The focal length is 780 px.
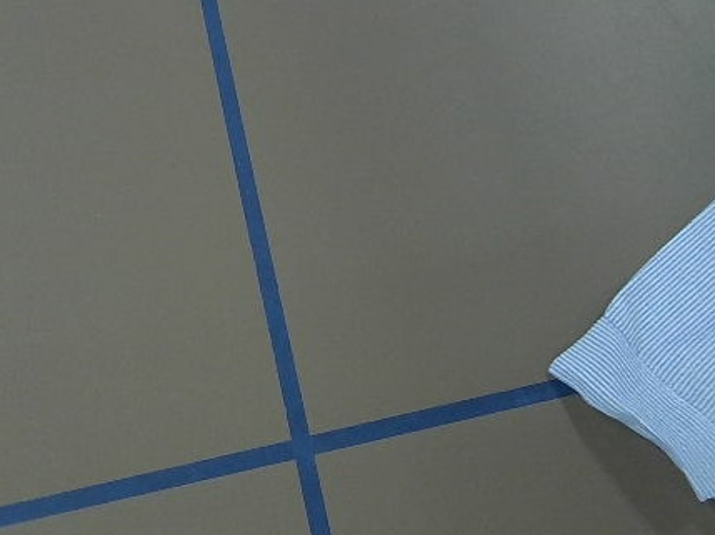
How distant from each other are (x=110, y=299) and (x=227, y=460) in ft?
0.363

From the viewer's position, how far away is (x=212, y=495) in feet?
1.323

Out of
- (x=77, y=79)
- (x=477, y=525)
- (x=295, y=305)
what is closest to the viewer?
(x=477, y=525)

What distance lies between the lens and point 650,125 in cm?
47.0

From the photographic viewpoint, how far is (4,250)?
433 mm

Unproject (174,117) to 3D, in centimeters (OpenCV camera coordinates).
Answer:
(-11.0, -9.0, 45.9)

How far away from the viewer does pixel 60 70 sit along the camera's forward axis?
0.465 meters

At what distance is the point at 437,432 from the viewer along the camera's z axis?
16.41 inches

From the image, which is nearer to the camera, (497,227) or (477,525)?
(477,525)

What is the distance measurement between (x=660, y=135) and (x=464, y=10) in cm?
14.2

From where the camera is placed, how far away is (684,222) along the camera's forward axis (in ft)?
1.494

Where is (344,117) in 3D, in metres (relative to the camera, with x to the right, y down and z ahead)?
(-0.008, -0.090, 0.464)

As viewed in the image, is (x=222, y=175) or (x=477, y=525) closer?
(x=477, y=525)

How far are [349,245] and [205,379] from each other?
0.109 meters

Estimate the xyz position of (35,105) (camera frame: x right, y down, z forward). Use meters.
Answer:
(-0.195, -0.098, 0.458)

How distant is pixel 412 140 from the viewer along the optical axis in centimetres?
46.1

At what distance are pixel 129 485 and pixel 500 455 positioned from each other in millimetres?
195

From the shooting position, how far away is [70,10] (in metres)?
0.476

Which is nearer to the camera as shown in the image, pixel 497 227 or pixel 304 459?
pixel 304 459

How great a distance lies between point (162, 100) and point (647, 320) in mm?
308

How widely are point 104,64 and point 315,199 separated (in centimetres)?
15.8

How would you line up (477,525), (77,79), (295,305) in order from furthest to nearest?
(77,79), (295,305), (477,525)

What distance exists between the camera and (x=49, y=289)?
0.429 meters
